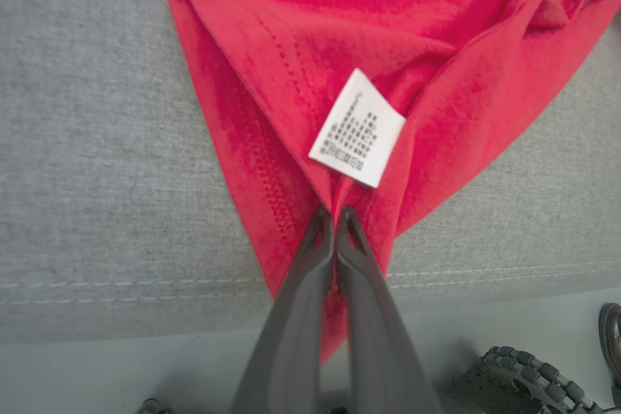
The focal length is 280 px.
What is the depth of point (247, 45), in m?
0.087
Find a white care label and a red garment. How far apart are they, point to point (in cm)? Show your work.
White care label: at (363, 125), depth ≈ 9.6 cm
Red garment: at (470, 62), depth ≈ 10.4 cm
Gap in the image plane ≈ 4.9 cm
Depth gap = 10.4 - 9.6 = 0.8 cm
Straight-line distance = √(gap in the image plane² + depth gap²) = √(4.9² + 0.8²) = 5.0 cm
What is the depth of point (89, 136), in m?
0.082
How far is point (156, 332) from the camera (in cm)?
9.9
